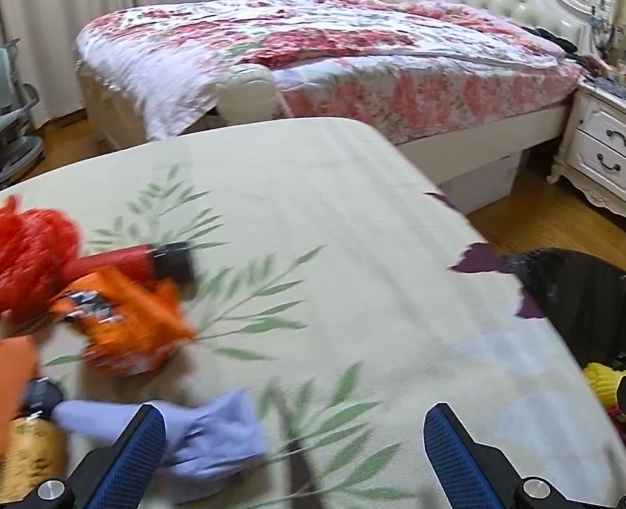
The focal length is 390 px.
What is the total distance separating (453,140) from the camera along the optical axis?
97.4 centimetres

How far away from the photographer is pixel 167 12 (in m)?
1.58

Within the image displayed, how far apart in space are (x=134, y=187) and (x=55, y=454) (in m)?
0.20

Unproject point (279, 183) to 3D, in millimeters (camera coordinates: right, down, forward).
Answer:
(-23, -49, 262)

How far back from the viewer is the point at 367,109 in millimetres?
718

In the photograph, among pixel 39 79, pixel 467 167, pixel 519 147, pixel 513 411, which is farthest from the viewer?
pixel 39 79

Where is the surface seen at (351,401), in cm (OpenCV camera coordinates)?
(1.5, 5.6, 14.2)

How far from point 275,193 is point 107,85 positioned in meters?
0.97

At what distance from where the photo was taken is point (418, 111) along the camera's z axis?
32.08 inches

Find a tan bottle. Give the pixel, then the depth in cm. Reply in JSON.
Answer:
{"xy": [33, 457], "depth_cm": 9.4}

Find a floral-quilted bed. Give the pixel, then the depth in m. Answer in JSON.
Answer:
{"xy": [326, 48], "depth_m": 0.659}

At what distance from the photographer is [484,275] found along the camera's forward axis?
20.4 cm

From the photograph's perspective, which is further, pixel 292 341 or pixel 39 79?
pixel 39 79

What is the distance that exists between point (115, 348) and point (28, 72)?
283.0cm

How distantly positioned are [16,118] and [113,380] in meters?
2.30

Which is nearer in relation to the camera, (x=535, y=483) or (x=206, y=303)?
(x=535, y=483)

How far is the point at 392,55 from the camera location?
0.74 m

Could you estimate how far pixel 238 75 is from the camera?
1.616ft

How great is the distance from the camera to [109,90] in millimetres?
891

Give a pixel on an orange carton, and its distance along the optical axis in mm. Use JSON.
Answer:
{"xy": [1, 399], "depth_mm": 112}

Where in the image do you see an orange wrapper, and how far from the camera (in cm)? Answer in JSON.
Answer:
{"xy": [131, 324], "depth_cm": 12.7}
